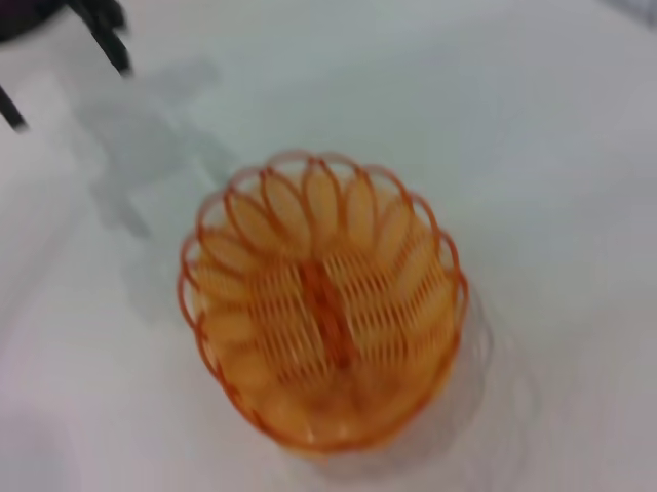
- whats closer to the camera the basket at 322,339 or the point at 192,140
= basket at 322,339
- Does the point at 86,67 appear closer to the camera than the point at 92,334 in this picture? Answer yes or no.
= no
- Which of the point at 525,460 and the point at 567,110 is at the front, depth-wise?
= point at 525,460
- How far back from the lens is the point at 642,363? Measure in cm. A rough figure will do. Digits only.
= 33
